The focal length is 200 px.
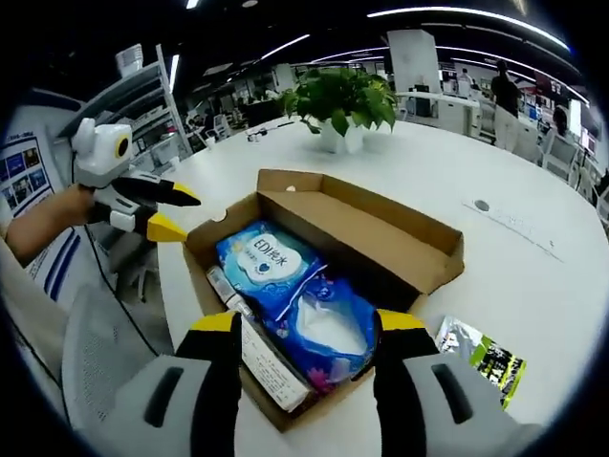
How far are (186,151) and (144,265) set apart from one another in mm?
1219

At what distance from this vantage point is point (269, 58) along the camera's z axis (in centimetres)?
456.1

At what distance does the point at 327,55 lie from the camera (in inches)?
173.51

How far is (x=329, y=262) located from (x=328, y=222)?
5.1cm

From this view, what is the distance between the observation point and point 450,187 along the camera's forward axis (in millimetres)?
373

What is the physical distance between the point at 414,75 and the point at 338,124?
209.11 inches

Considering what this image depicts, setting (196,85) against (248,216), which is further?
(196,85)

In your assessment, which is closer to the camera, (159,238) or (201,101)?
(159,238)

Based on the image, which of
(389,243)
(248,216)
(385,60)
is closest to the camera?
(389,243)

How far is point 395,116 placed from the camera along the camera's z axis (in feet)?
1.600

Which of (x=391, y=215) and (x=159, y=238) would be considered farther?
(x=391, y=215)

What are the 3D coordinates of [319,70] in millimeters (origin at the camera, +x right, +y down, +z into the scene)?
(40, -426, 420)

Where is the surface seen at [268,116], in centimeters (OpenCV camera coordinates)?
(-50.8, -156.0, 246.6)

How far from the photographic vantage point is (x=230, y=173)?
70.8 centimetres

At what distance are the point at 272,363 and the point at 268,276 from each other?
0.120 m

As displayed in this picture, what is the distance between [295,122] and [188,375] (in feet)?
4.577

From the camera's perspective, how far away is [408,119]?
11.012 ft

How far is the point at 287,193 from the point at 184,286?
25.9 cm

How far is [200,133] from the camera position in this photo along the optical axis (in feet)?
14.477

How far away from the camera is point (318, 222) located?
0.801ft

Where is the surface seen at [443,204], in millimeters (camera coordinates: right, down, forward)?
(282, -49, 339)

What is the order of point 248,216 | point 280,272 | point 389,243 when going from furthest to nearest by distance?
1. point 248,216
2. point 280,272
3. point 389,243

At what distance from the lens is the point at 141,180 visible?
198 mm
